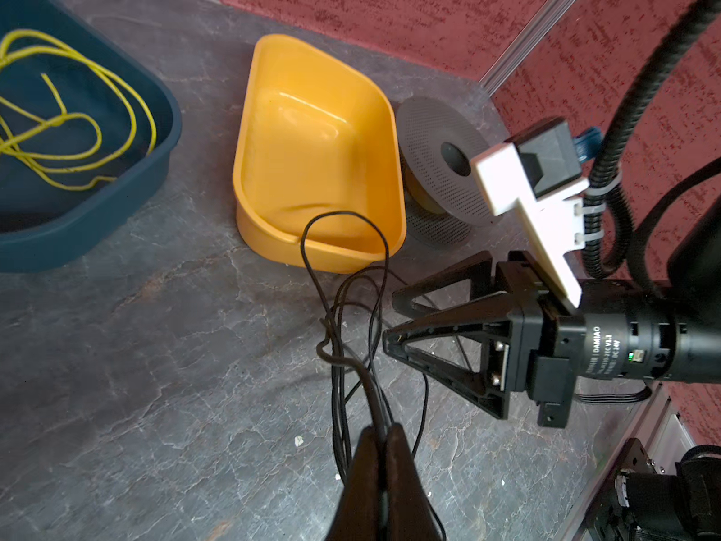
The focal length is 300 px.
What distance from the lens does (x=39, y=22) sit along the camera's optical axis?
0.241 meters

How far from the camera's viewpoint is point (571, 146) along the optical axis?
5.34 inches

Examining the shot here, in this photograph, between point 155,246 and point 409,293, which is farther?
point 155,246

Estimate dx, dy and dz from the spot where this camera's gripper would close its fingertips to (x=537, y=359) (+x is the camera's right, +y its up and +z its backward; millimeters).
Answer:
(84, 8, -55)

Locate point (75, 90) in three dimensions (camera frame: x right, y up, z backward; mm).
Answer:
(-235, 140, -269)

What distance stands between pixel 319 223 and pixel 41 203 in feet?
0.699

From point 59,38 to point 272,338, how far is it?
26.6 centimetres

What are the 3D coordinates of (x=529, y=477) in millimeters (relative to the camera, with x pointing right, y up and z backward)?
(199, -226, -344)

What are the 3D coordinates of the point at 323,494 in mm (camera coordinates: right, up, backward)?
(-28, -167, -247)

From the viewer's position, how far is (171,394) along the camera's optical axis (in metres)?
0.230

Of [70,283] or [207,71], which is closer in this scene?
[70,283]

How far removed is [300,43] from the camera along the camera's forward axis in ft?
1.128

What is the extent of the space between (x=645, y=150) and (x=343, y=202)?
1.998ft

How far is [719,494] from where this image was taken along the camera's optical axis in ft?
0.958

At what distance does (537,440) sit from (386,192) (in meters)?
0.345

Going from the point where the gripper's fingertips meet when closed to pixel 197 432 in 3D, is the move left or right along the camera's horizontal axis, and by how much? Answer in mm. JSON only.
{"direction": "left", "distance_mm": 122}

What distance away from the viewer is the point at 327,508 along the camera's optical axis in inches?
9.61

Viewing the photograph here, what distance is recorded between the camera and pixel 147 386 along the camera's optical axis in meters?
0.225

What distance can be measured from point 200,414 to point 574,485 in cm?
44.3

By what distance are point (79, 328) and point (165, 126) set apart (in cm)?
15.0

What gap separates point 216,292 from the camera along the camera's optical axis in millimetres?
269

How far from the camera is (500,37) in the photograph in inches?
25.80

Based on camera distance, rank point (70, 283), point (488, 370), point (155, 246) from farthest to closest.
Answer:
point (155, 246)
point (70, 283)
point (488, 370)

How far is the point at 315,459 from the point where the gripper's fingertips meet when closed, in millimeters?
190

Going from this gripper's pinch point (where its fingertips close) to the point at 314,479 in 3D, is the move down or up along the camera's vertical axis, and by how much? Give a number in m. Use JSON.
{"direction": "down", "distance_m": 0.106}

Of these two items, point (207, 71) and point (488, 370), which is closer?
point (488, 370)

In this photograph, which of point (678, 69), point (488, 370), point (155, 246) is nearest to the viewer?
point (488, 370)
